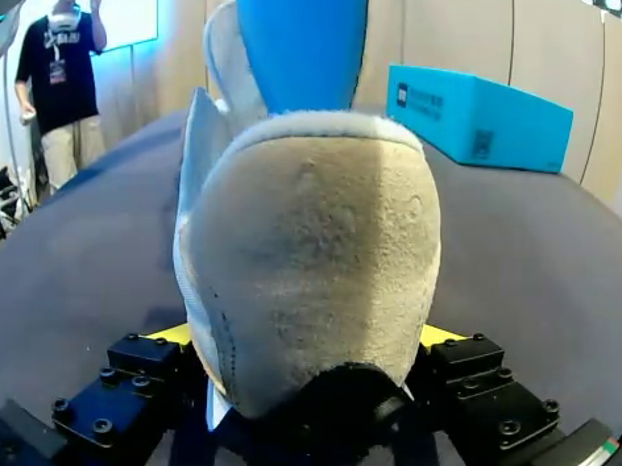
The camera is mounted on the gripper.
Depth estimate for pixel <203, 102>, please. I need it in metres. 0.109 m.
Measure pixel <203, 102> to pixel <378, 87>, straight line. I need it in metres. 1.789 m.
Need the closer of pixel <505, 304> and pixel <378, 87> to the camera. Pixel <505, 304>.
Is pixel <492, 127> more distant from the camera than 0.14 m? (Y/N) Y.
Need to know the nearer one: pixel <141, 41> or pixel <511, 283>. Pixel <511, 283>.
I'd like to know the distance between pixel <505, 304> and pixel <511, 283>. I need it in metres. 0.027 m.
